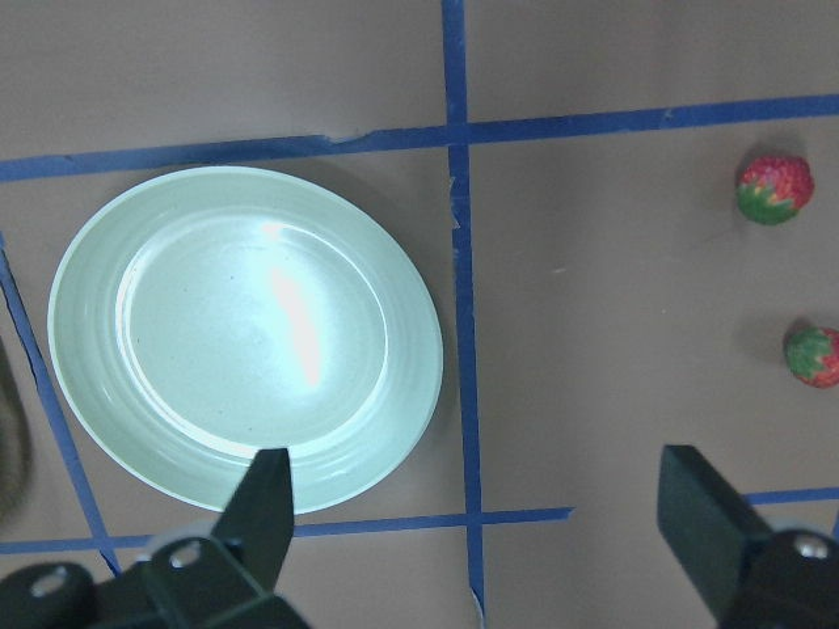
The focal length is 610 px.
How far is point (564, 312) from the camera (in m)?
0.329
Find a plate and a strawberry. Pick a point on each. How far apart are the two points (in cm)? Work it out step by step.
Plate: at (237, 313), depth ≈ 32.1 cm
Strawberry: at (776, 184), depth ≈ 27.7 cm
Gap across the image ≈ 26.4 cm
Depth gap = 32.1 - 27.7 = 4.4 cm
Distance = sqrt(gap across the image^2 + depth gap^2) = sqrt(26.4^2 + 4.4^2) = 26.8 cm
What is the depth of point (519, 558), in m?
0.400
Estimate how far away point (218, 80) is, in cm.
28.0
